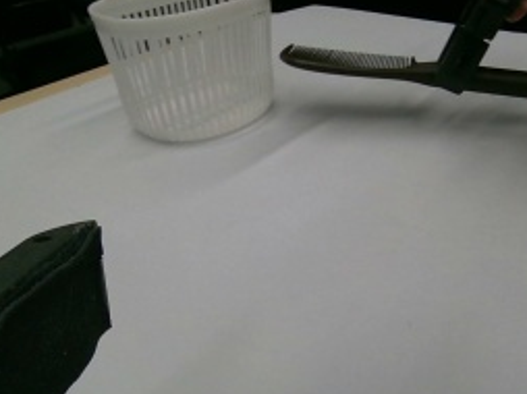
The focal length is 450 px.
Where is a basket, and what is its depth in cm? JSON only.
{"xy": [183, 34], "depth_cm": 29.4}
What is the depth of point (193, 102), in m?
0.327
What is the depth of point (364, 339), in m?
0.202
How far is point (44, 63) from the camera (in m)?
1.216
